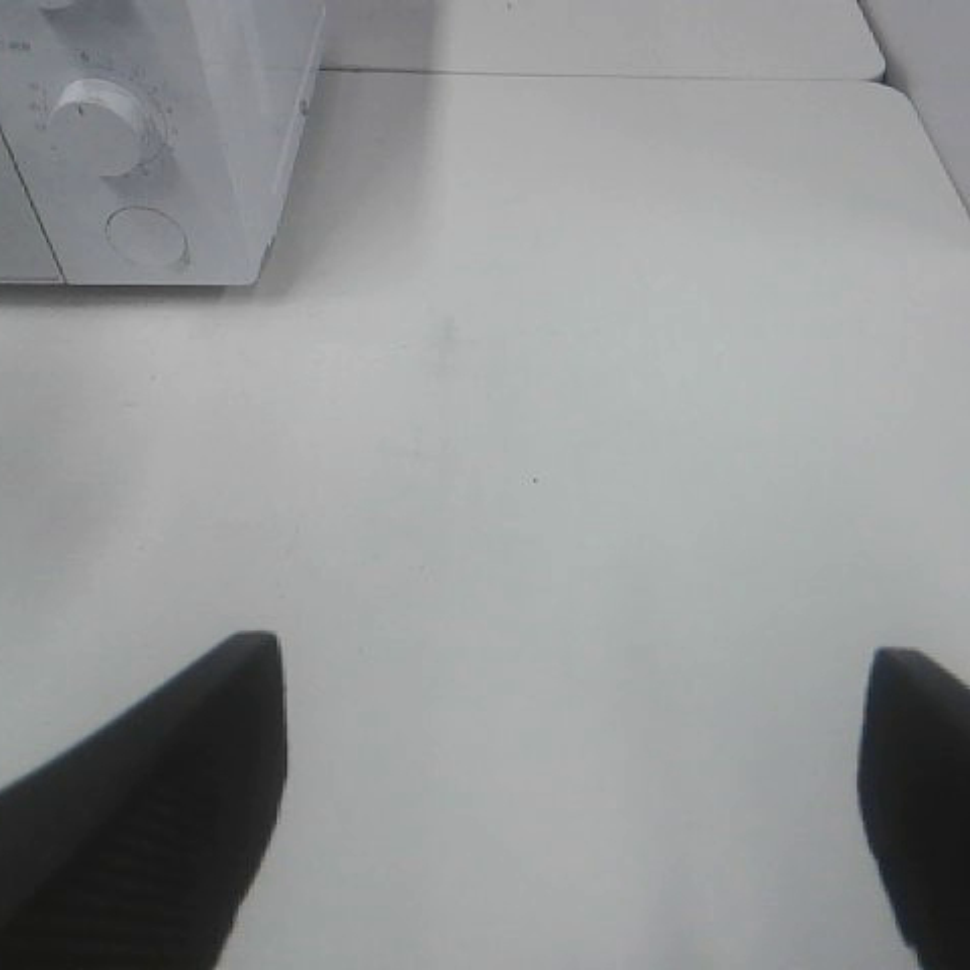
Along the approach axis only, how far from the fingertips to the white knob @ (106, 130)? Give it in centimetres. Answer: ~34 centimetres
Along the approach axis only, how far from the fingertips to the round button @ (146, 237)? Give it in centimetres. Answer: ~38 centimetres
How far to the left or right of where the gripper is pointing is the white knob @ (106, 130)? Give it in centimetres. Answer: left 19 centimetres
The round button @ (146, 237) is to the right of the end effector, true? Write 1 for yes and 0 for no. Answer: 0
